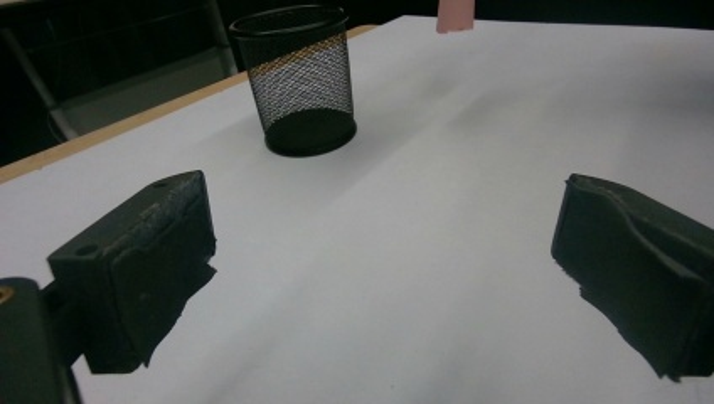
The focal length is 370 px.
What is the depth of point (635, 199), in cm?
7.3
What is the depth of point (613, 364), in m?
0.146
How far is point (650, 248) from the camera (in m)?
0.064
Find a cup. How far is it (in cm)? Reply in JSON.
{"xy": [290, 37], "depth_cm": 24.8}
